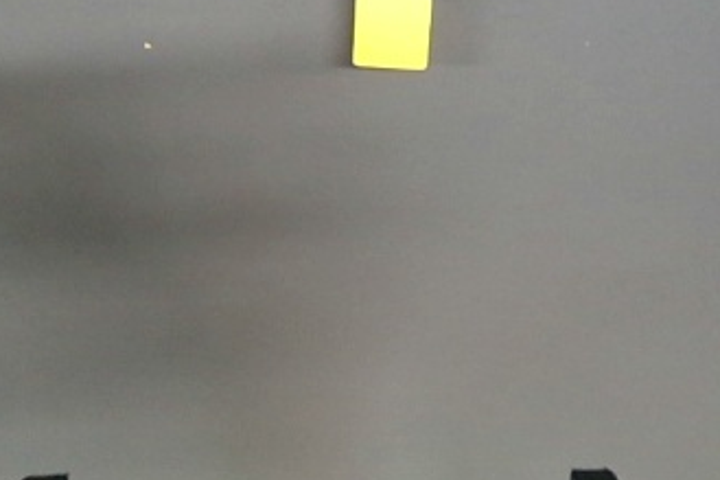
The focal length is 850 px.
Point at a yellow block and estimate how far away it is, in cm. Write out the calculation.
Position in the image: (388, 16)
Opposite edges: (356, 26), (430, 31)
Size in pixels = sqrt((430 - 356)^2 + (31 - 26)^2) = 74 px
Actual size ≈ 4.9 cm
Distance = focal length * actual size / size in pixels = 850 * 4.9 / 74 = 56.3 cm
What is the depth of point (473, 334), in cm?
67.8
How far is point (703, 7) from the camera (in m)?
0.599
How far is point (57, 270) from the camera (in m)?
0.663
